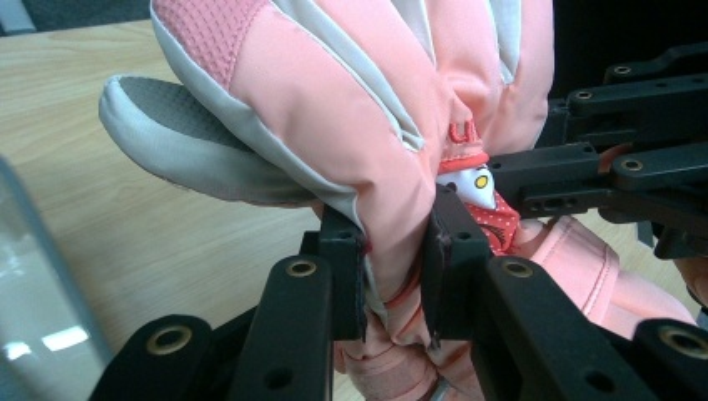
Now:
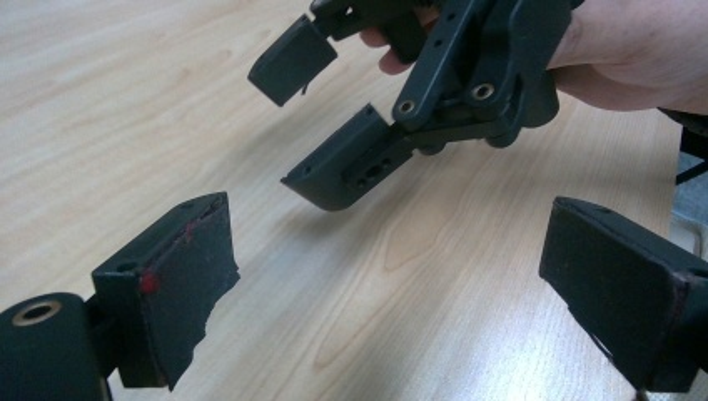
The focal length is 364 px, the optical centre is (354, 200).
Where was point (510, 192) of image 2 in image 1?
hidden
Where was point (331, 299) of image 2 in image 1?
out of view
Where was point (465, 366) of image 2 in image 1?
out of view
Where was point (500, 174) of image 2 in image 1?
hidden
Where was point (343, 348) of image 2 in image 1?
out of view
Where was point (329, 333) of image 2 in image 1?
out of view
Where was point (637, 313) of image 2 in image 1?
on the gripper
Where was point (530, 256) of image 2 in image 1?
out of view
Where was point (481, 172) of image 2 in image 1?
hidden
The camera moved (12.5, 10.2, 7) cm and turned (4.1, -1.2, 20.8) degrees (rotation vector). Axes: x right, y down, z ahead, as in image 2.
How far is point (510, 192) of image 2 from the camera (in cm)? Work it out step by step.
Match in image 1: hidden, so can't triangulate
Depth ≈ 23.2 cm
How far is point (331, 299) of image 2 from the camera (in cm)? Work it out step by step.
Match in image 1: out of view, so can't triangulate
Depth ≈ 17.7 cm
